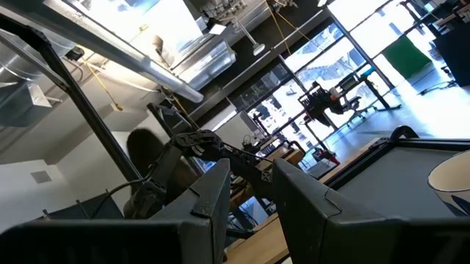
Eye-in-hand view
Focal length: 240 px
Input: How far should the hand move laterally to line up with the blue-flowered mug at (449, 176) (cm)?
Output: right by 23.4 centimeters
